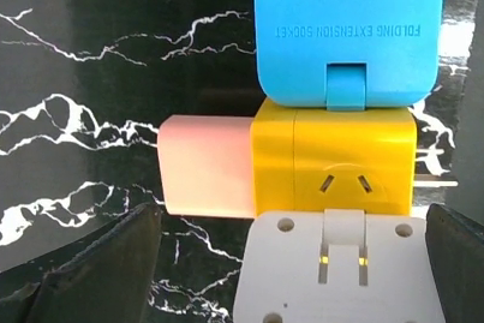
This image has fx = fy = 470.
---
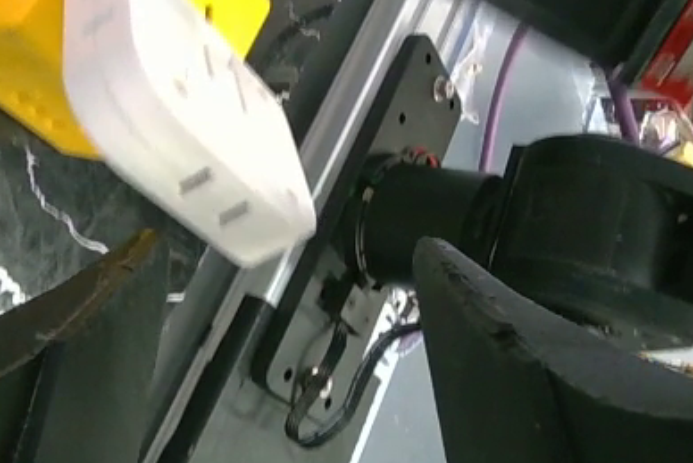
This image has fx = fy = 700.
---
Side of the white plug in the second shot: left.
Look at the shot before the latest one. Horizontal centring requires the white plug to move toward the left.
